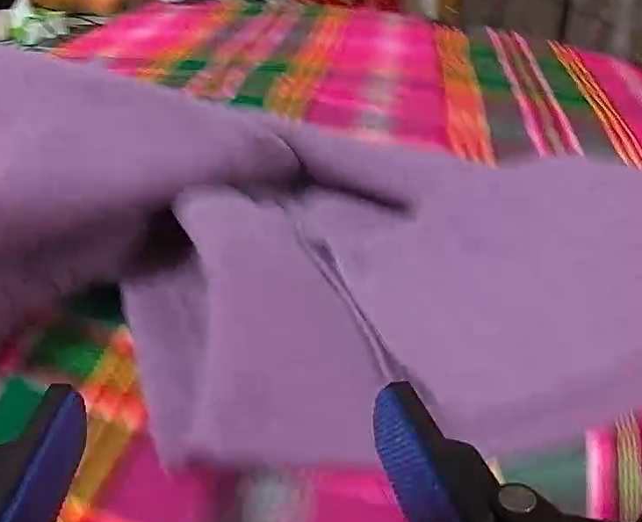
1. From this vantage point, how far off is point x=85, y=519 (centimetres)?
~15.2 cm
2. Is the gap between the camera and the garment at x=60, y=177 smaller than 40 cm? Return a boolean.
true
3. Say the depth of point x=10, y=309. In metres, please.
~0.186 m
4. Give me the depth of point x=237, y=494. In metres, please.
~0.166 m
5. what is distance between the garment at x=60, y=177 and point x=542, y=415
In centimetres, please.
~19.8 cm
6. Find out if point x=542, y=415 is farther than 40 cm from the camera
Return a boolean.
false
